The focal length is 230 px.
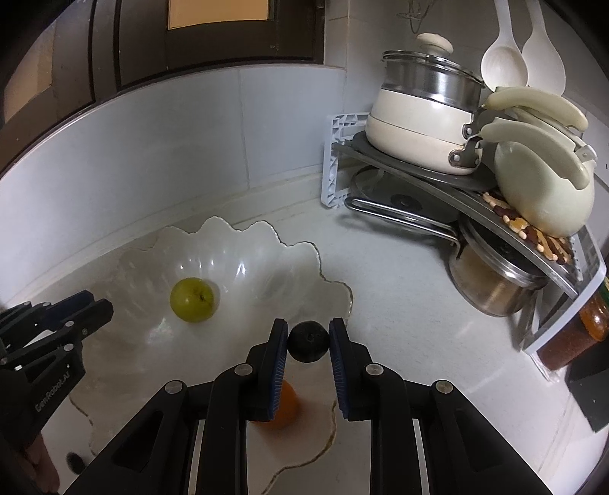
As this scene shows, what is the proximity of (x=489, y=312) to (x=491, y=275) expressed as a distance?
63 millimetres

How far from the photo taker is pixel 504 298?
217 mm

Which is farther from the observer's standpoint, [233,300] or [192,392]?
[233,300]

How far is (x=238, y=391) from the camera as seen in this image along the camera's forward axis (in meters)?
0.063

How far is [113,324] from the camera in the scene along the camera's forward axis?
0.618ft

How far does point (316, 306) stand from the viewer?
213 mm

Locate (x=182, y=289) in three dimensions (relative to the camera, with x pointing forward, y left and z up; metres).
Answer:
(0.210, 0.126, -0.027)

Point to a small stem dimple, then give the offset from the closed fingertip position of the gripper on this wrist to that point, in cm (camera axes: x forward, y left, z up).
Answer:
(310, 337), offset (-2.0, 0.0, 0.0)

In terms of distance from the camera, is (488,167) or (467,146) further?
(488,167)

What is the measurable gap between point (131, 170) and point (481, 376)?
19.86 inches

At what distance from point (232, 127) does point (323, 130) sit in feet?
0.527

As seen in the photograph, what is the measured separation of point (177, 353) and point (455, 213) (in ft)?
1.400

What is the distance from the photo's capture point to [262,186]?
14.54 inches

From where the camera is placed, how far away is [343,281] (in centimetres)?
29.1

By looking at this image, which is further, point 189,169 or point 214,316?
point 189,169

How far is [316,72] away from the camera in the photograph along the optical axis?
0.279m

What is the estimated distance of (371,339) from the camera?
0.233 meters

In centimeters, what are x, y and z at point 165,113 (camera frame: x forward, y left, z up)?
(21.4, 18.2, 18.9)
